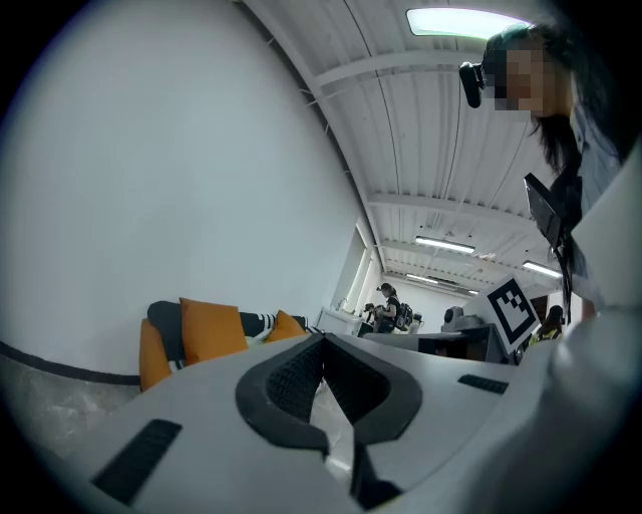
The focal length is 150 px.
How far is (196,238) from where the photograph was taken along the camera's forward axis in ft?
2.462

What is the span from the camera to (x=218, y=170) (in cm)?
76.2

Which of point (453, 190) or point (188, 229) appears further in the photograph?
point (453, 190)

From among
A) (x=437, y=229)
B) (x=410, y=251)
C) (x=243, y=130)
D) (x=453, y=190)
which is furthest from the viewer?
(x=410, y=251)

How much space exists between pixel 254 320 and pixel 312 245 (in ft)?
3.286

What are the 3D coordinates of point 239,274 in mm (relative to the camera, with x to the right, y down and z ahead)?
(-610, 116, 1047)

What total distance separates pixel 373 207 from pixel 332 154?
1429 mm

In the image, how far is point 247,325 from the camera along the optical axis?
42.36 inches

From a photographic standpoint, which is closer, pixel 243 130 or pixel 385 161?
pixel 243 130

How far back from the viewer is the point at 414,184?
1.935 m

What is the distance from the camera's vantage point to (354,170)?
1.928 m

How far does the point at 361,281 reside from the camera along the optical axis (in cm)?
395.8

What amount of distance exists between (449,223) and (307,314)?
2964mm

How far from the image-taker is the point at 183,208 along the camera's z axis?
651 mm

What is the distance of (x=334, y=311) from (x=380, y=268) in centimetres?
397.0

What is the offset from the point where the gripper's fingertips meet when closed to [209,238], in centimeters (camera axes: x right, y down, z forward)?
(-70.9, -18.2, 71.0)

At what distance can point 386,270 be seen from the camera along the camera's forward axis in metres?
5.823

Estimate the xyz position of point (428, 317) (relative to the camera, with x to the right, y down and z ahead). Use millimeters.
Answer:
(3994, 2186, 4752)

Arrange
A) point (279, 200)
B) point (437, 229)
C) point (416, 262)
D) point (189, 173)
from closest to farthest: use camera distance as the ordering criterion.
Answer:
point (189, 173) → point (279, 200) → point (437, 229) → point (416, 262)

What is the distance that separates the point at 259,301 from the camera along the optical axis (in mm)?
1242

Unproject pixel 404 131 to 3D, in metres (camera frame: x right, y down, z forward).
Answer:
(0.936, -1.438, 1.274)

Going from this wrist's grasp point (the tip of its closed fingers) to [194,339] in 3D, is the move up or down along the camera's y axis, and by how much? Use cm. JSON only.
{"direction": "down", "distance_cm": 34.6}

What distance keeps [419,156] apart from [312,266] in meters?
1.948

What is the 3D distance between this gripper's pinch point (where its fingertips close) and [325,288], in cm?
212.0

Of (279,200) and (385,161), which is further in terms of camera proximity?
(385,161)

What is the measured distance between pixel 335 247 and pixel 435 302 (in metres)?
5.199

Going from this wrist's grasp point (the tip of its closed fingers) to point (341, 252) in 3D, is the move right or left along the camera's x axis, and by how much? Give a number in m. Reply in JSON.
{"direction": "right", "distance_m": 0.317}
